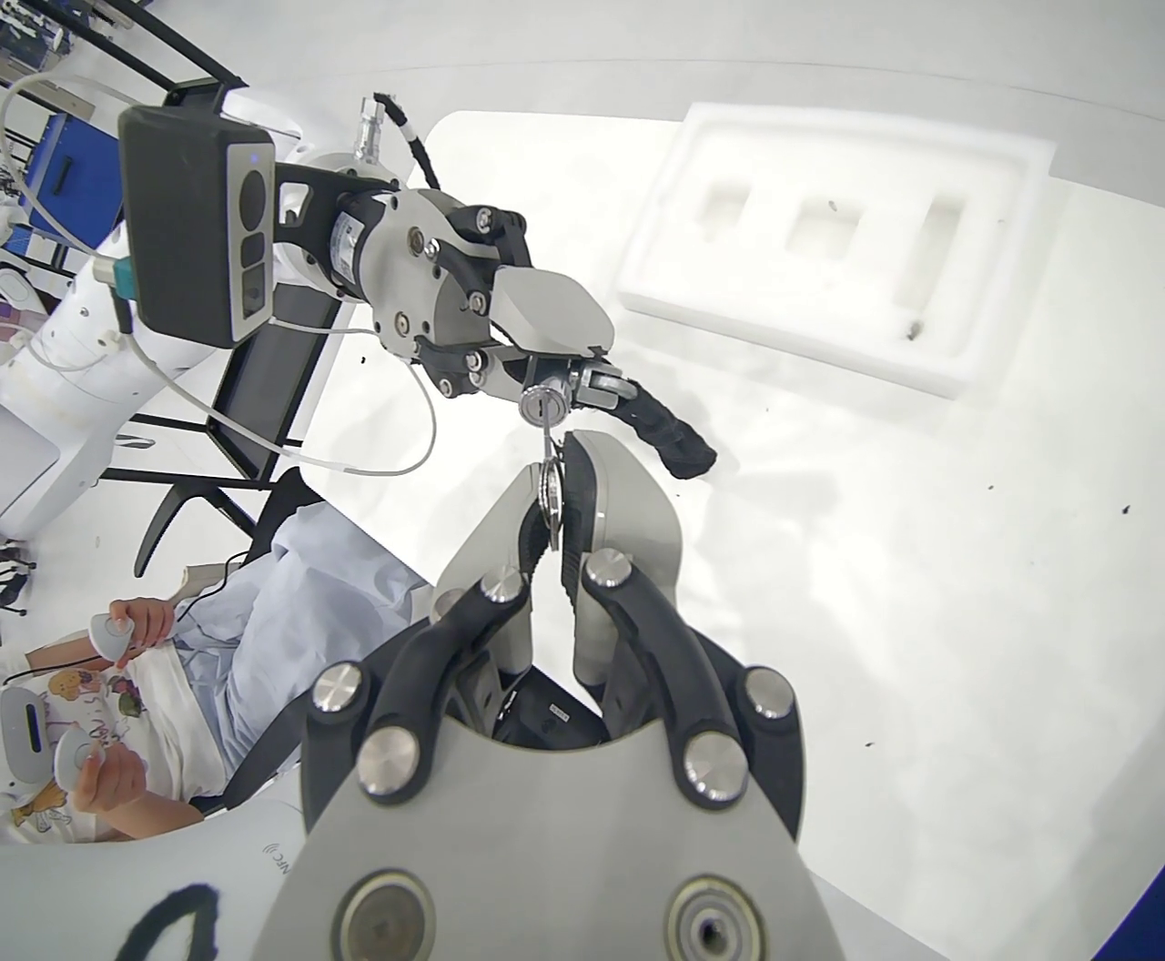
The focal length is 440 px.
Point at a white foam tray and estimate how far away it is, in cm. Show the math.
Position in the image: (839, 267)
Edge pixels: (660, 177), (1010, 274)
Size in pixels = sqrt((1010 - 660)**2 + (274 - 177)**2) = 363 px
Actual size ~ 30.8 cm
Distance from the camera = focal length * actual size / size in pixels = 440 * 30.8 / 363 = 37.3 cm
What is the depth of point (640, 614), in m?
0.075
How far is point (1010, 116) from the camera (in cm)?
79.4
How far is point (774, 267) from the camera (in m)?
0.379
